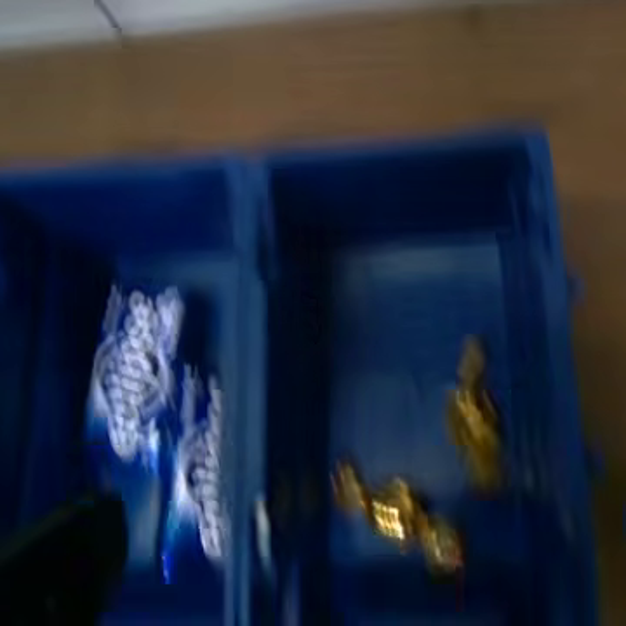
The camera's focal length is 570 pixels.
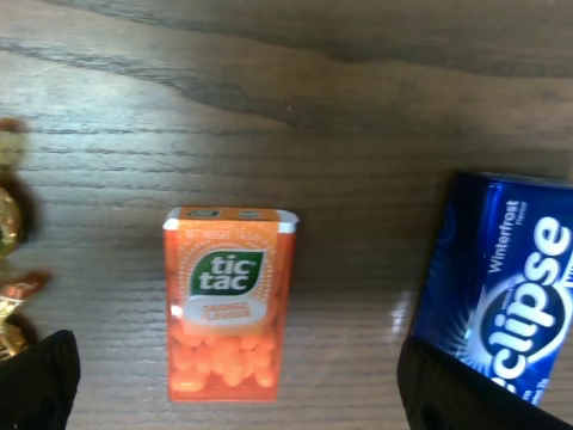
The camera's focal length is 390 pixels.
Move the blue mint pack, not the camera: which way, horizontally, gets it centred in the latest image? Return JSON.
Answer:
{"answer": "left"}
